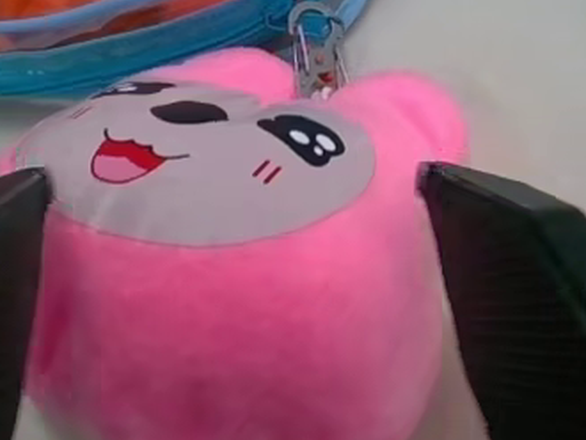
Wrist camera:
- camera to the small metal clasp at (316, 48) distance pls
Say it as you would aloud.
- eighteen centimetres
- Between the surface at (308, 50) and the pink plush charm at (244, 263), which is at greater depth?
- the surface at (308, 50)
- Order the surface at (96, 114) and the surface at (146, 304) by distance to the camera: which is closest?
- the surface at (146, 304)
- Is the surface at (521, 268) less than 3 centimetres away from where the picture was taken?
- no
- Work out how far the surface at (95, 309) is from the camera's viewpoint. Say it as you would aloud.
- ten centimetres
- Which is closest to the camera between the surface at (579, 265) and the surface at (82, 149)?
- the surface at (579, 265)
